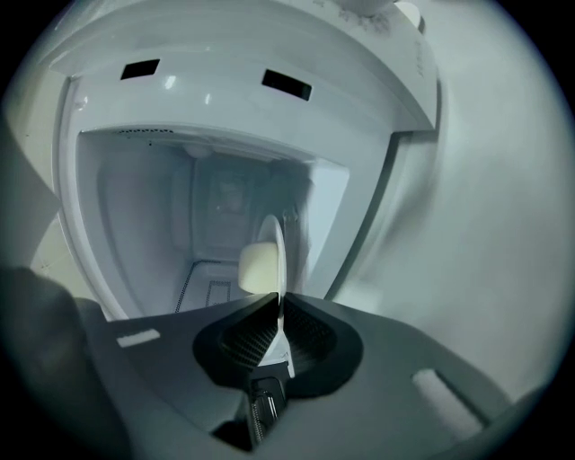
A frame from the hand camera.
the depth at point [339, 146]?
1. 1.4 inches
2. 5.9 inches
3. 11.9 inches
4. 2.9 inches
4
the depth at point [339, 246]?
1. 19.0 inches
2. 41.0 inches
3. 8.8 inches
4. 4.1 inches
4
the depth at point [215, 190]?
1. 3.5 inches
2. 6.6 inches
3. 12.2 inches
3
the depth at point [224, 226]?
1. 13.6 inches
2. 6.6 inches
1
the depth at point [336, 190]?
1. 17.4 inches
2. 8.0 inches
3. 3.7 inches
3
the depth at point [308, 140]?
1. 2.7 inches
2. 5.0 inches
1
